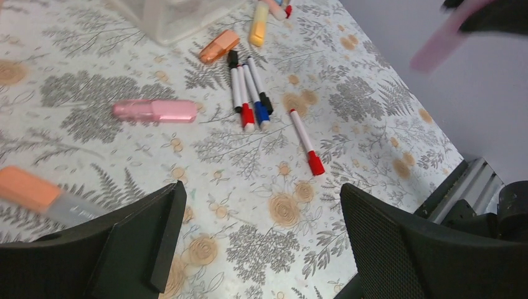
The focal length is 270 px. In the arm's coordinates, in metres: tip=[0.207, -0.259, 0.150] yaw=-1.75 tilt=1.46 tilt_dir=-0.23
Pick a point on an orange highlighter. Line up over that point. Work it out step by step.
Orange highlighter: at (30, 191)
Spot straight below the gripper: (197, 243)
Error right in the picture ≈ -0.137 m
Error up in the picture ≈ 0.019 m
Picture right, in the arm's axes = (cos(yaw), sin(yaw)) = (cos(-1.75), sin(-1.75)) = (-0.178, -0.984)
Picture up, in the arm's axes = (-sin(yaw), cos(yaw)) = (0.984, -0.178)
Move = error right × picture right + error up × picture up = -0.137 × (-0.178, -0.984) + 0.019 × (0.984, -0.178) = (0.043, 0.131) m
Target = tip + move = (0.207, -0.259) + (0.043, 0.131) = (0.250, -0.128) m
Length of the move = √(0.043² + 0.131²) = 0.138 m
Lined up before moving (within 0.02 m)? 0.138 ≥ 0.02, so no
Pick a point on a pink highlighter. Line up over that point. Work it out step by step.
Pink highlighter: at (136, 110)
Spot straight below the gripper: (197, 243)
Error right in the picture ≈ -0.085 m
Error up in the picture ≈ 0.122 m
Picture right, in the arm's axes = (cos(yaw), sin(yaw)) = (cos(-1.75), sin(-1.75)) = (-0.178, -0.984)
Picture up, in the arm's axes = (-sin(yaw), cos(yaw)) = (0.984, -0.178)
Move = error right × picture right + error up × picture up = -0.085 × (-0.178, -0.984) + 0.122 × (0.984, -0.178) = (0.135, 0.062) m
Target = tip + move = (0.207, -0.259) + (0.135, 0.062) = (0.342, -0.197) m
Length of the move = √(0.135² + 0.062²) = 0.149 m
Lined up before moving (within 0.02 m)? 0.149 ≥ 0.02, so no
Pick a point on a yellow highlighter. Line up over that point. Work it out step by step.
Yellow highlighter: at (257, 33)
Spot straight below the gripper: (197, 243)
Error right in the picture ≈ 0.044 m
Error up in the picture ≈ 0.328 m
Picture right, in the arm's axes = (cos(yaw), sin(yaw)) = (cos(-1.75), sin(-1.75)) = (-0.178, -0.984)
Picture up, in the arm's axes = (-sin(yaw), cos(yaw)) = (0.984, -0.178)
Move = error right × picture right + error up × picture up = 0.044 × (-0.178, -0.984) + 0.328 × (0.984, -0.178) = (0.315, -0.102) m
Target = tip + move = (0.207, -0.259) + (0.315, -0.102) = (0.522, -0.361) m
Length of the move = √(0.315² + (-0.102)²) = 0.331 m
Lined up before moving (within 0.02 m)? 0.331 ≥ 0.02, so no
